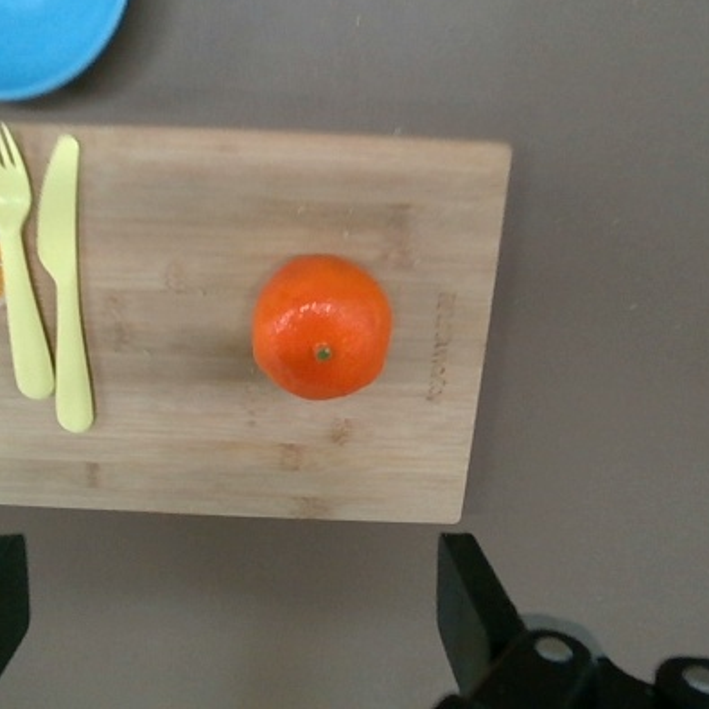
<question>gripper right or left of the cutting board at 191,214?</question>
<answer>right</answer>
<question>The cutting board at 191,214 is the target. Which way does the orange at 322,315 have to move in the image to reach it, right or left?</question>
<answer>left</answer>
<question>Is 40 cm forward too short, in the sense that the gripper's fingertips would stop short of the orange at 322,315?</question>
<answer>no</answer>
